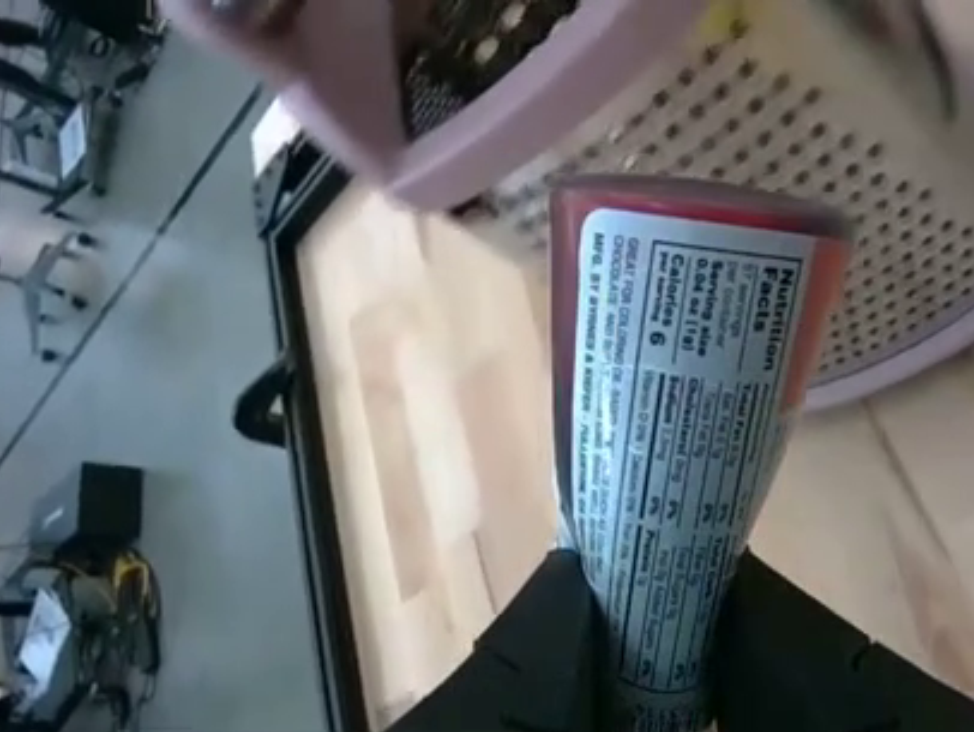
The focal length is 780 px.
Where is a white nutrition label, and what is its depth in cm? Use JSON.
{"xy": [696, 284], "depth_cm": 7.4}
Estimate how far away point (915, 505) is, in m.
0.29
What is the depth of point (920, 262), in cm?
23.8
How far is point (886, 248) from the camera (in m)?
0.23
